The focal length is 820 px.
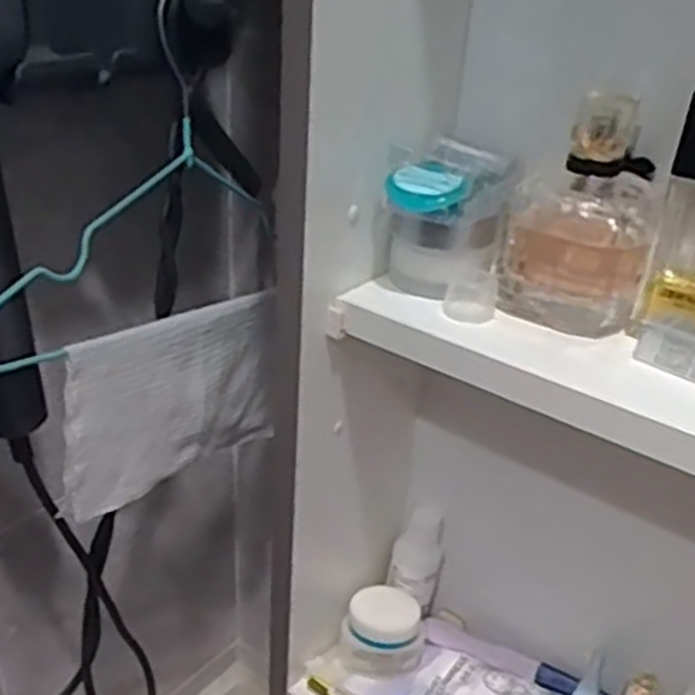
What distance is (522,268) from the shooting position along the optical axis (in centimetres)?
42.9

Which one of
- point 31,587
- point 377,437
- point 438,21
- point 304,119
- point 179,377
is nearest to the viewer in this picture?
point 304,119

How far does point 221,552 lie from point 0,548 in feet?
0.87

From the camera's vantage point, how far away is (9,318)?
0.42 m

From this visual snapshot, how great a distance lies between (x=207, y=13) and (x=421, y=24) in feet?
0.37

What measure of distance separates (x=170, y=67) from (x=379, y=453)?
0.851 feet

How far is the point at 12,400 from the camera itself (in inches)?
17.00

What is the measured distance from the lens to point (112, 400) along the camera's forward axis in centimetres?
43.1

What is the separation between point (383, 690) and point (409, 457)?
0.16 metres

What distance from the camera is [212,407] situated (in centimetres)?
51.1

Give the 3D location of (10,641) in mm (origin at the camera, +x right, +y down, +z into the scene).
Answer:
(-255, 222, 585)

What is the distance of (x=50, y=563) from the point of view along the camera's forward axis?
0.60m

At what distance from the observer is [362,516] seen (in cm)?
54.7

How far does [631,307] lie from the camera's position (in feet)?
1.33

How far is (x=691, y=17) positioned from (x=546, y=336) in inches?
5.87

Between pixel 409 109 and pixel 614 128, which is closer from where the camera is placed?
pixel 614 128

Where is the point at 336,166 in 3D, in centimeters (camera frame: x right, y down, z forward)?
(-0.6, -8.3, 39.8)

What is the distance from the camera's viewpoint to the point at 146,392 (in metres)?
0.45

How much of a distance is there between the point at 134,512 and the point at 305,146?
380mm

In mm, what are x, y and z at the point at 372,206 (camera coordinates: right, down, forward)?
(12, -71, 432)

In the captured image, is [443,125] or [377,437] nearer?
[443,125]

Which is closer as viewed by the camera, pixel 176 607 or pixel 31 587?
pixel 31 587

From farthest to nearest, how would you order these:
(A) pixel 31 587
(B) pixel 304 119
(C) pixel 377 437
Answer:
(A) pixel 31 587, (C) pixel 377 437, (B) pixel 304 119
